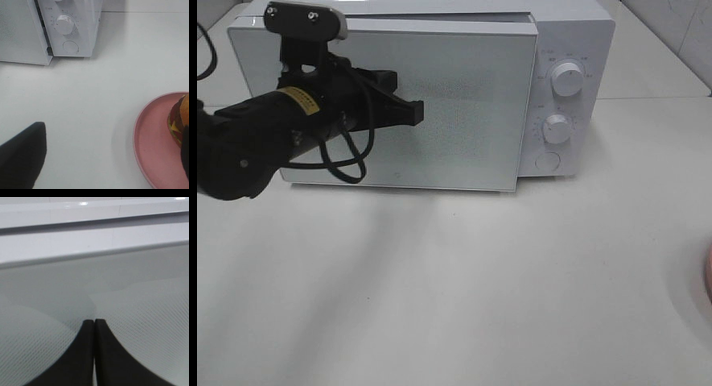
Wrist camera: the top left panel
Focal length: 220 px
Operator: Does the hand have to go higher or lower in its camera image to point at the pink plate at (x=155, y=147)?
Robot: Go down.
Operator: Left of the end effector or right of it, where's the pink plate at (x=155, y=147)?
Robot: Confirmed: right.
Operator: How far forward until the jaws are level with the pink plate at (x=155, y=147)?
Robot: It's 195 mm.
